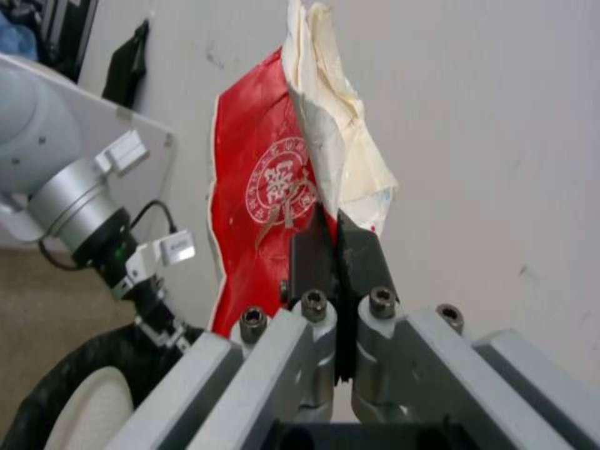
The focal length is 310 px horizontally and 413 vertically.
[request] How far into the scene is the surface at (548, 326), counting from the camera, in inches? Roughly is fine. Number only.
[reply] 18
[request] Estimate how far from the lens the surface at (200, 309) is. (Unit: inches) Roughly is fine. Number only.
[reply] 37
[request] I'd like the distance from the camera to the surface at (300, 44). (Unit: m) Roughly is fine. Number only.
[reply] 0.13
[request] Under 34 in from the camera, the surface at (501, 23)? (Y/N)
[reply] Y
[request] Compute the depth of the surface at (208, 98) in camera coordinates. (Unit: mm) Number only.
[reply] 1027
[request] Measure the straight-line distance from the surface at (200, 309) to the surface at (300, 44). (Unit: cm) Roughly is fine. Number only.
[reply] 89
